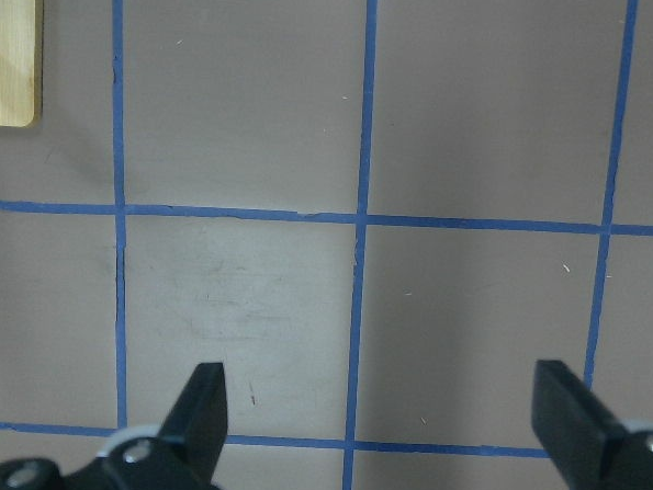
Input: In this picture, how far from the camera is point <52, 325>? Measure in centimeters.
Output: approx. 53.4cm
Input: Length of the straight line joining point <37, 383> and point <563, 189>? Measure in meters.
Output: approx. 0.571m
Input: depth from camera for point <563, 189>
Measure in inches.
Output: approx. 19.4in
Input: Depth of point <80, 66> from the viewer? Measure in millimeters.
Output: approx. 500mm
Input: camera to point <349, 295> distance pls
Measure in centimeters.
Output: approx. 51.6cm
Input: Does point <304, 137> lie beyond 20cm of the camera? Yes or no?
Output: yes
